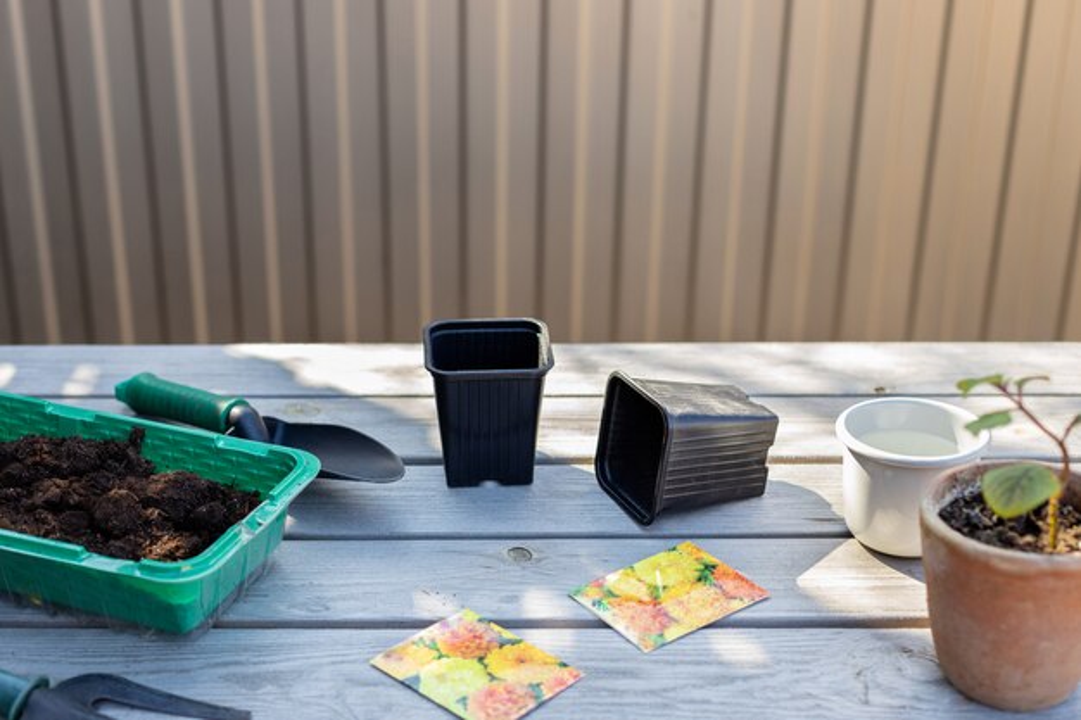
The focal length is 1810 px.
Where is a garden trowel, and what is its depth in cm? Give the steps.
Location: (251, 425)
Edges: (120, 384), (403, 470)
Apparent size = √((403 - 120)² + (470 - 384)²) = 296 px
True size ≈ 19.9 cm
Distance from the camera = focal length · true size / apparent size = 1810 · 19.9 / 296 = 121.7 cm
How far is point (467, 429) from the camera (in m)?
1.17
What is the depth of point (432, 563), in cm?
110.5
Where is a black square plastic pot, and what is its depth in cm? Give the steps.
Location: (681, 444)
Edges: (598, 446), (772, 442)
Apparent size = √((772 - 598)² + (446 - 442)²) = 174 px
True size ≈ 11.3 cm
Distance from the camera = focal length · true size / apparent size = 1810 · 11.3 / 174 = 117.5 cm
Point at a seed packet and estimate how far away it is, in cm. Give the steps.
Location: (669, 596)
Edges: (574, 598), (762, 587)
Apparent size = √((762 - 574)² + (598 - 587)²) = 188 px
True size ≈ 11.2 cm
Distance from the camera = focal length · true size / apparent size = 1810 · 11.2 / 188 = 107.8 cm
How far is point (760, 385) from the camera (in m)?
1.38
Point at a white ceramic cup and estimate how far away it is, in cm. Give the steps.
Location: (898, 465)
Edges: (860, 541), (931, 401)
Apparent size = √((931 - 860)² + (541 - 401)²) = 157 px
True size ≈ 9.6 cm
Distance from the camera = focal length · true size / apparent size = 1810 · 9.6 / 157 = 110.7 cm
